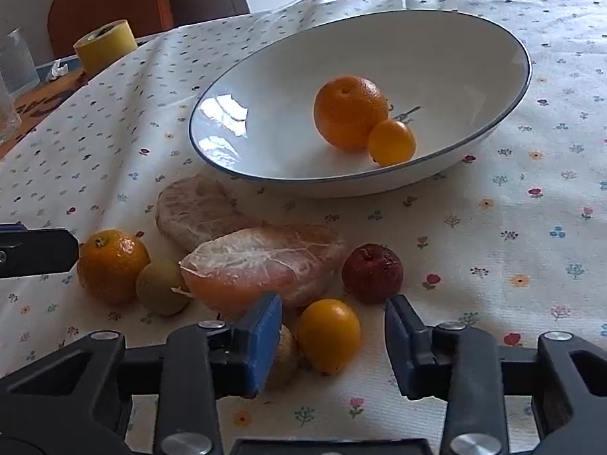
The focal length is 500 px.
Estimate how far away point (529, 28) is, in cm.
37.9
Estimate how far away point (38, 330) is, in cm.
23.0
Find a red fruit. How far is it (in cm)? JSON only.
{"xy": [370, 269], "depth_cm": 19.5}
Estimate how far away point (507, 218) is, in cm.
22.0
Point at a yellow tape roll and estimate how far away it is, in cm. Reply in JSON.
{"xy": [110, 42], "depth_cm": 56.0}
